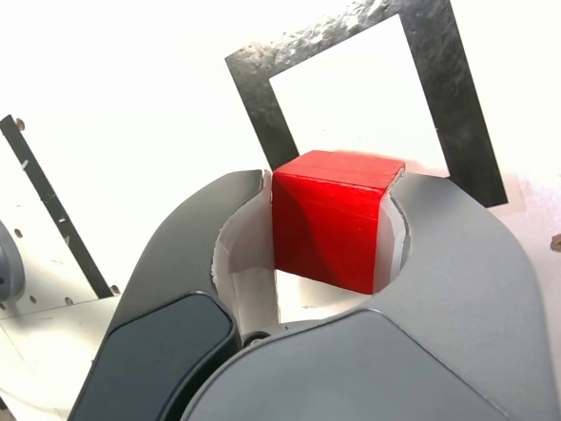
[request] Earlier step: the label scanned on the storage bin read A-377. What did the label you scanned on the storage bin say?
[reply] It said A-377.
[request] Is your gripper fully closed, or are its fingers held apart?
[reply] The fingers are held apart, with a block between them.
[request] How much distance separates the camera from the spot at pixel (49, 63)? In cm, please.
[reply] roughly 22.3 cm
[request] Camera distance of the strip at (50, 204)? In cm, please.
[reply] roughly 27.2 cm
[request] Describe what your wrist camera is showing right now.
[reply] A red block sits between the grey fingers of my gripper, above a bright white surface with dark tape-like markings on it.
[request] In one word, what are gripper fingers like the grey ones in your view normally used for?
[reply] Grasping
